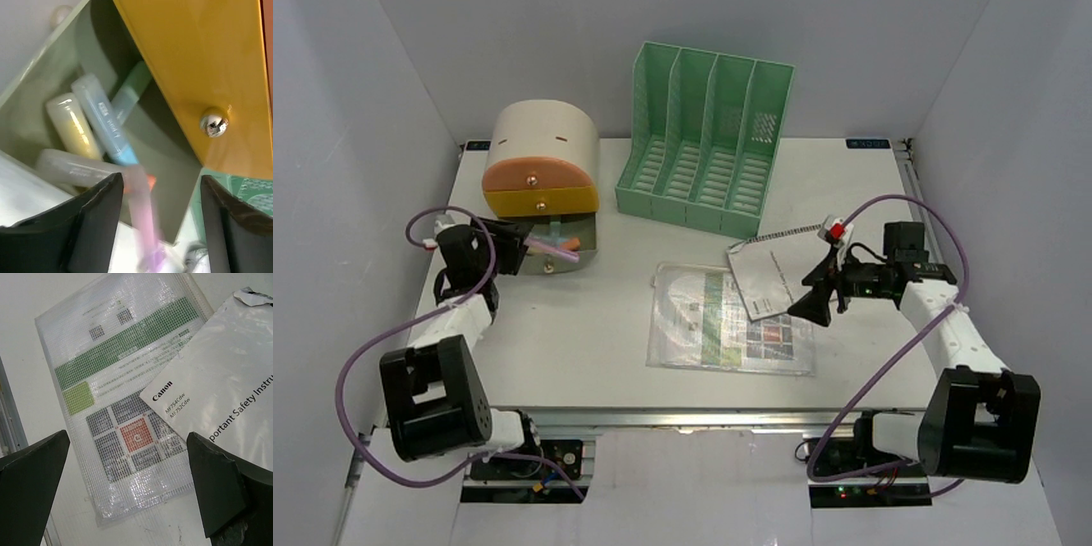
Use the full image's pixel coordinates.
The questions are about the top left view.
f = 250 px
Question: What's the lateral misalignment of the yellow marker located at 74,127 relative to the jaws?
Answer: 2.7 inches left

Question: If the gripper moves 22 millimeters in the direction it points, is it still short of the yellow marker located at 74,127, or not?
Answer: yes

